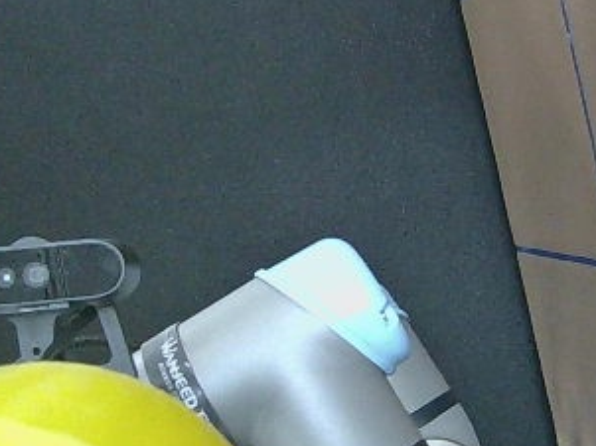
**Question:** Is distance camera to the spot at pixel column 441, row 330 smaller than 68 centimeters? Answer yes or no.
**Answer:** No.

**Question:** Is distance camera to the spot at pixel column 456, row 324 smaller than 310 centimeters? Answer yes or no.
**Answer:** Yes.

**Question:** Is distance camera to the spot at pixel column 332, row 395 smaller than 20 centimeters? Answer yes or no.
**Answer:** No.

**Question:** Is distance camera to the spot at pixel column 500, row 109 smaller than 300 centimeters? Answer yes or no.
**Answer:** Yes.

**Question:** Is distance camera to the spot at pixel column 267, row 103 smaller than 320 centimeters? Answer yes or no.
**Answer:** Yes.

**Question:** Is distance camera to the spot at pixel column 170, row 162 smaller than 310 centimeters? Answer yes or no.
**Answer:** Yes.

